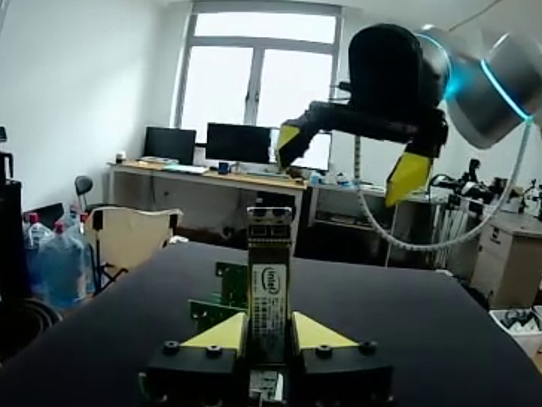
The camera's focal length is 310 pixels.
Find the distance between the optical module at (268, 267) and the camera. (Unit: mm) It's roughly 109 mm from the lens.
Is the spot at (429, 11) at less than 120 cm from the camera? no
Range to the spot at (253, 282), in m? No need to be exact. The camera is 0.11 m from the spot at (253, 282).
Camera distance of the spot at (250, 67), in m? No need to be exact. 3.08 m from the camera.
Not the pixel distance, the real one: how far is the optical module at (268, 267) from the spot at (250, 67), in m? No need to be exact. Best guess: 3.31 m.
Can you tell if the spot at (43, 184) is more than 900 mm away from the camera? yes
